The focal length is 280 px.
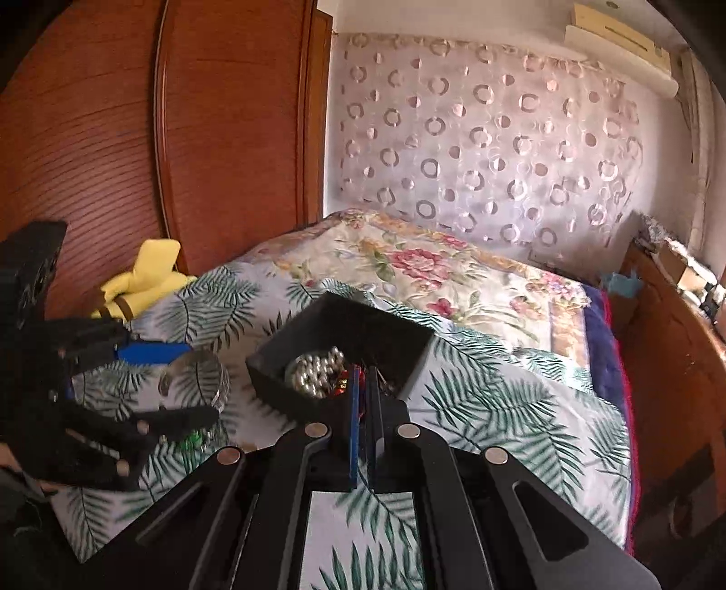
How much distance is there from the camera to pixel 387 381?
271 mm

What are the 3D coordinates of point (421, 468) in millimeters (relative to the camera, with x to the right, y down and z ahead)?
(16, 44, 66)

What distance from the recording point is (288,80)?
0.90 m

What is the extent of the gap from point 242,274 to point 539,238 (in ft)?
6.42

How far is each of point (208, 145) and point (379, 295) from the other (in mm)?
813

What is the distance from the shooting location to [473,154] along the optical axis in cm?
160.9

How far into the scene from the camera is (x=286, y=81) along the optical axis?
0.90 m

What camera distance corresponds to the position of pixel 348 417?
0.09 m

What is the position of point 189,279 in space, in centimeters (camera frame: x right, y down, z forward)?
(-48.3, -7.3, 67.5)

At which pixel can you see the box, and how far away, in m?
(272, 363), 0.256 m

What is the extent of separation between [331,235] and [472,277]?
618mm

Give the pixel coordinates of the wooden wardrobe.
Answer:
(114, 136)

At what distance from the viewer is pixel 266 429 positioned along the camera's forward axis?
0.749ft

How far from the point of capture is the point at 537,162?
1409mm

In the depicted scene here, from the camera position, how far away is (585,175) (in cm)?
125.3

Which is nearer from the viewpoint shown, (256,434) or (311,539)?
(311,539)

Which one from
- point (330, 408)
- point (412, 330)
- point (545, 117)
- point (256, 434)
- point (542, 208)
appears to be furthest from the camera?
point (542, 208)

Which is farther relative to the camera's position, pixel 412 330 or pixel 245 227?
pixel 245 227

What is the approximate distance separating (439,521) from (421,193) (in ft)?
7.03
